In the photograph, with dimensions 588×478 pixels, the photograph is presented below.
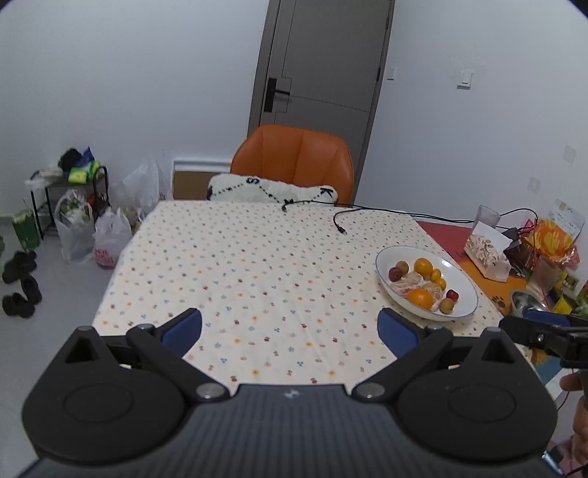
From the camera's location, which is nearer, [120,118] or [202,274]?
[202,274]

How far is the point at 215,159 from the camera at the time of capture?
1.742 meters

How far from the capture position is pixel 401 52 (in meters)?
1.373

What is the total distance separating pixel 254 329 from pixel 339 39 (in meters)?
1.901

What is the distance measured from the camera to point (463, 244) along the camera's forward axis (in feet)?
2.281

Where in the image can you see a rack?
(46,205)

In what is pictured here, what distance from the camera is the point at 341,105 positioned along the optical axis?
170.8 centimetres

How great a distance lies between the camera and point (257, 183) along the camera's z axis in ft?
3.172

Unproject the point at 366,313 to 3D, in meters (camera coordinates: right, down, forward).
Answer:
(0.113, 0.101, 0.393)

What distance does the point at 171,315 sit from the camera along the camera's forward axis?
1.070 feet

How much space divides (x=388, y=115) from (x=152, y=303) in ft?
5.928

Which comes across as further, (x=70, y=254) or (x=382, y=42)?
(x=382, y=42)

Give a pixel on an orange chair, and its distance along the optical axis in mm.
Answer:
(294, 162), 1061 mm

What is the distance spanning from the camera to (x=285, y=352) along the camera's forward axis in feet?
1.022

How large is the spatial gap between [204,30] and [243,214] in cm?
149.7

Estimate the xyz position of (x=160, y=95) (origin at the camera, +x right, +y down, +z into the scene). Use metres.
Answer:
(-0.841, -0.964, 1.421)

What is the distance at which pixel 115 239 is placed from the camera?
129.9 cm

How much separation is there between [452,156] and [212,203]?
113.4 centimetres

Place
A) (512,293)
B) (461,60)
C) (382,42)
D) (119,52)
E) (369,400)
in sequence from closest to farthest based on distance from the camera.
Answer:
(369,400)
(512,293)
(461,60)
(119,52)
(382,42)
